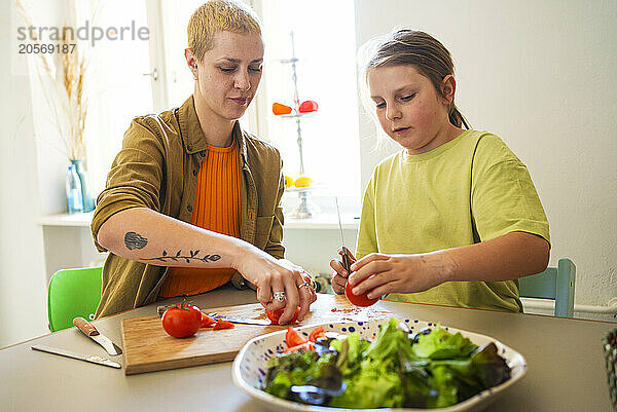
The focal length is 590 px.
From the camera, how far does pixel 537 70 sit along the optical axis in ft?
6.57

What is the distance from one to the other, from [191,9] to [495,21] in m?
1.77

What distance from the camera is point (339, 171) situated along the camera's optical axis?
2883mm

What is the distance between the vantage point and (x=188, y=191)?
1.58 meters

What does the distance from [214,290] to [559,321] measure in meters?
0.83

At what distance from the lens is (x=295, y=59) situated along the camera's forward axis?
2645mm

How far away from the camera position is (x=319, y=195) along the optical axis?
284 cm

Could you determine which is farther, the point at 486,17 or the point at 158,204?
the point at 486,17

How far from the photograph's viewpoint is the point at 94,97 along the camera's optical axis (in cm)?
364

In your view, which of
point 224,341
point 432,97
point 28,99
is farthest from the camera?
point 28,99

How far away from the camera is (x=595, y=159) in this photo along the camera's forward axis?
75.6 inches

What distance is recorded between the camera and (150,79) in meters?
3.38

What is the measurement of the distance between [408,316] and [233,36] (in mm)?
841

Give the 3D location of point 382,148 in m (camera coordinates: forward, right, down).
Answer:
(2.37, 0.29, -0.23)

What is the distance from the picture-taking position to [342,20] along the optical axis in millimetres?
2783

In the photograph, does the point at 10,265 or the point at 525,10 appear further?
the point at 10,265

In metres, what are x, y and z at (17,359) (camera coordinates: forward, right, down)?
(1.05, -0.51, 0.27)

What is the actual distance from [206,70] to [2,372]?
0.91m

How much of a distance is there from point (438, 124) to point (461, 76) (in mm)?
721

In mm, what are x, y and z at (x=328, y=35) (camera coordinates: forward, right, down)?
(2828, 95, -812)

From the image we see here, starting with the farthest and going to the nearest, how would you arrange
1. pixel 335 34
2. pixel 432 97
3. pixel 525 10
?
pixel 335 34, pixel 525 10, pixel 432 97

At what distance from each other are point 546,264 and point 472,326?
0.93 feet

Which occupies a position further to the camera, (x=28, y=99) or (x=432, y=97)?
(x=28, y=99)
